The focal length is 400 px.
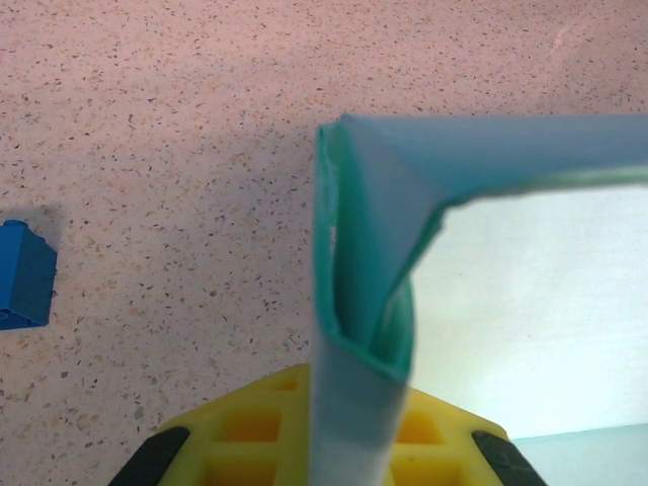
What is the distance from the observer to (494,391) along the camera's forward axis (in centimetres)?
10.7

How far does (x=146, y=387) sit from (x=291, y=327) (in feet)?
0.24

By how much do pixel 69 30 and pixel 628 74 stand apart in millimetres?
432

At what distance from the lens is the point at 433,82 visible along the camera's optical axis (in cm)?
29.1

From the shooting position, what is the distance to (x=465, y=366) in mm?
102

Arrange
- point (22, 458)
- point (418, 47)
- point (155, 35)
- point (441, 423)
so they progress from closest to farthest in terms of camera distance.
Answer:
point (441, 423), point (22, 458), point (155, 35), point (418, 47)

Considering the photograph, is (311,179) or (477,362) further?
(311,179)

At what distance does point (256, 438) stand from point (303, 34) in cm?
29.3

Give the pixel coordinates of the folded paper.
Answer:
(365,263)

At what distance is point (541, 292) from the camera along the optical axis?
0.09 m

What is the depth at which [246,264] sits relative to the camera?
0.21m

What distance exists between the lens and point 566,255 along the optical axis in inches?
3.46

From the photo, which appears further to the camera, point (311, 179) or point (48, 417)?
point (311, 179)

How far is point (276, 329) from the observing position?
0.20 meters

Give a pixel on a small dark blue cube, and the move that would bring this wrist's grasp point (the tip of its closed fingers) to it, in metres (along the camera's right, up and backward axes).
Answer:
(22, 274), offset (-0.132, 0.020, -0.077)

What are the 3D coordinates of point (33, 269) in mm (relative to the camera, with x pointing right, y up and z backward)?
(-133, -13, -179)

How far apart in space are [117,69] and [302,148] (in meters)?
0.13

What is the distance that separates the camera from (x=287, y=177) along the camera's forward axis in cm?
23.9

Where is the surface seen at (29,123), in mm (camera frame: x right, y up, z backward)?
(-175, 71, -231)
